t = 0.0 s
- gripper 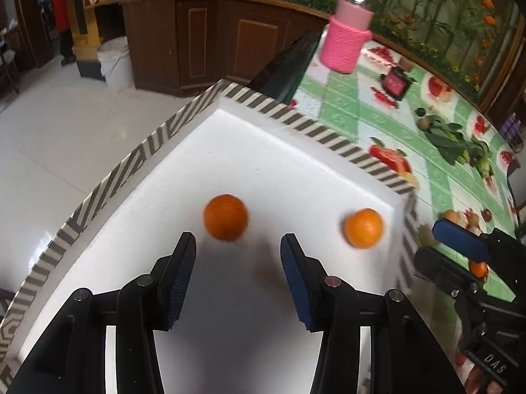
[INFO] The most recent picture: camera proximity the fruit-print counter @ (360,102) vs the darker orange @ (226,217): The darker orange
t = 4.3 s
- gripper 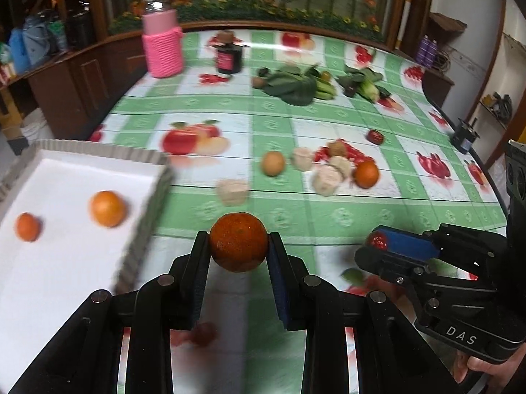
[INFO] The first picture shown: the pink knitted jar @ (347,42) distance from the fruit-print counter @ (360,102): 120 mm
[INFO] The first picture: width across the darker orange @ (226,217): 31 mm
